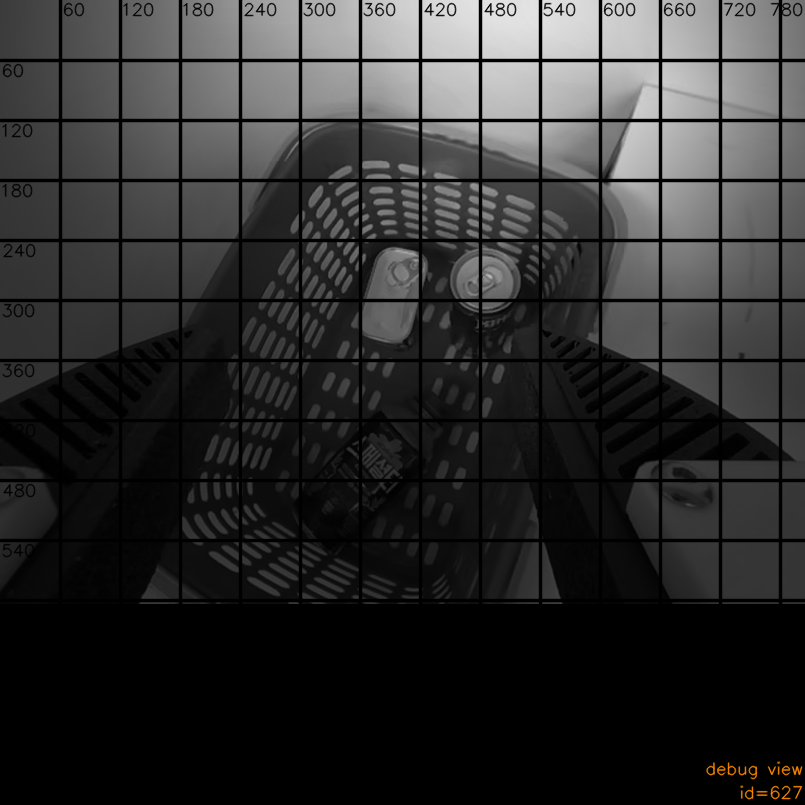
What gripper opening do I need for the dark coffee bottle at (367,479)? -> 60 millimetres
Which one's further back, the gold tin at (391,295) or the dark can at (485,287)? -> the gold tin
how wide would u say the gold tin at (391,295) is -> 56 millimetres
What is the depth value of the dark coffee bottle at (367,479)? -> 425 millimetres
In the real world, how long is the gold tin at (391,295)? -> 100 millimetres
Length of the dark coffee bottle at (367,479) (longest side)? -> 163 millimetres
